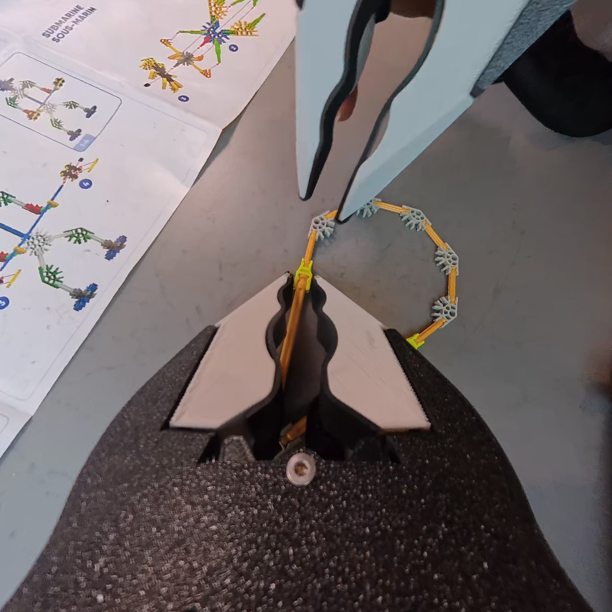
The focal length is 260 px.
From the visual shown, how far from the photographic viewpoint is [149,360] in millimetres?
135

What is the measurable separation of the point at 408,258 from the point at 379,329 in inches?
3.62

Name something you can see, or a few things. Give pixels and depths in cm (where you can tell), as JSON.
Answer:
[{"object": "tabletop", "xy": [496, 197], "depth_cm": 18.9}, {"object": "toy ring", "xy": [445, 258]}]

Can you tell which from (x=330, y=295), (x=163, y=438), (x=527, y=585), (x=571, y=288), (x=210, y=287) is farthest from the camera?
(x=571, y=288)

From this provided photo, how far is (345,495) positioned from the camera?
0.158 ft

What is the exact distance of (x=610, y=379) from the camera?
0.543 ft

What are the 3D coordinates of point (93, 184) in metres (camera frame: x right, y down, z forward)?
(-0.126, -0.073, 0.153)

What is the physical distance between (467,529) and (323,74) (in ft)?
0.46

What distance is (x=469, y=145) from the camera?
0.646 feet

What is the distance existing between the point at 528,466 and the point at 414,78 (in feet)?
0.66

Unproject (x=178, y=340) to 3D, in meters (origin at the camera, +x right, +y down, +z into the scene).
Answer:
(-0.069, 0.019, 0.139)

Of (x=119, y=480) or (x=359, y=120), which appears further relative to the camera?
(x=359, y=120)

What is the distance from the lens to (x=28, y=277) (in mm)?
136

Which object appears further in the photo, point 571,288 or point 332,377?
point 571,288

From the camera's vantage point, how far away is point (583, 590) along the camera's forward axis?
134 millimetres

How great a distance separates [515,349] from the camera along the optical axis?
0.16 meters

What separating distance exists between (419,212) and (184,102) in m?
0.17

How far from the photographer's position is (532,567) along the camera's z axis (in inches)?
1.68
